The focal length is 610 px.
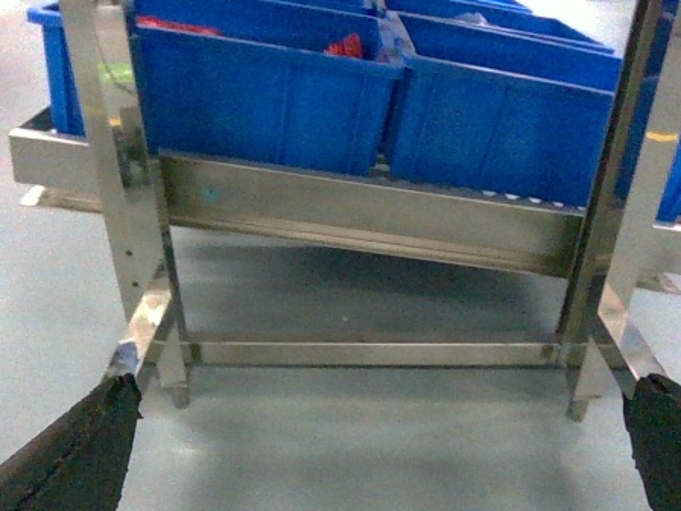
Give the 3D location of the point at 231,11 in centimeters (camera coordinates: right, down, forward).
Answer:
(-19.0, -42.6, 105.3)

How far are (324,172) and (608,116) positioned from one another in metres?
0.389

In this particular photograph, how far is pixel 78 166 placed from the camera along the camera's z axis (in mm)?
800

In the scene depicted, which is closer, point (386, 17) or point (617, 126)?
point (617, 126)

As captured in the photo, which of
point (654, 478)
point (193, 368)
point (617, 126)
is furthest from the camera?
point (193, 368)

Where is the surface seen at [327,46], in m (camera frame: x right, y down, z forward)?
(-0.024, -0.372, 1.081)

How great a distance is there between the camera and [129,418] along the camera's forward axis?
10.0cm

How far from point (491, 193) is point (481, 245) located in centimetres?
7.7

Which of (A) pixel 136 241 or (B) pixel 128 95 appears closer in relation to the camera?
(B) pixel 128 95

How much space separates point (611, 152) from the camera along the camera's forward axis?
2.448 ft

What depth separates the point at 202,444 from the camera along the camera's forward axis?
2.716 feet

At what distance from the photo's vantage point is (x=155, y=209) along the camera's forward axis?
0.717 meters

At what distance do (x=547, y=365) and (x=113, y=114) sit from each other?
0.744m

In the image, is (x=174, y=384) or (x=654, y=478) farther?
(x=174, y=384)

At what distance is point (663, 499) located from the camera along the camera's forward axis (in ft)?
0.302

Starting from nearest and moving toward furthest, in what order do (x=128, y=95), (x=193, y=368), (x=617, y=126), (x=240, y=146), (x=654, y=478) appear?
(x=654, y=478)
(x=128, y=95)
(x=617, y=126)
(x=240, y=146)
(x=193, y=368)

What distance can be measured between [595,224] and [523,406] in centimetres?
29.6

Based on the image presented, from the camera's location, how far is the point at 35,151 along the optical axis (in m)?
0.788

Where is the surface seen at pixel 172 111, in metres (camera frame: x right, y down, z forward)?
(-0.226, -0.193, 0.810)

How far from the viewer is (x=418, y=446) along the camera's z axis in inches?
32.96

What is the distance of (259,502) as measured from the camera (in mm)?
753

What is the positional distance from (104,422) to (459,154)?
811mm

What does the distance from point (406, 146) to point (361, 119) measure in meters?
0.078
